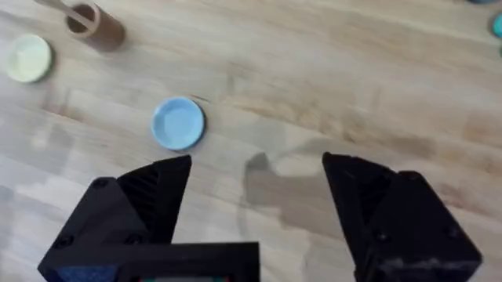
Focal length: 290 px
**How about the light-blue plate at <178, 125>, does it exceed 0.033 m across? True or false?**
true

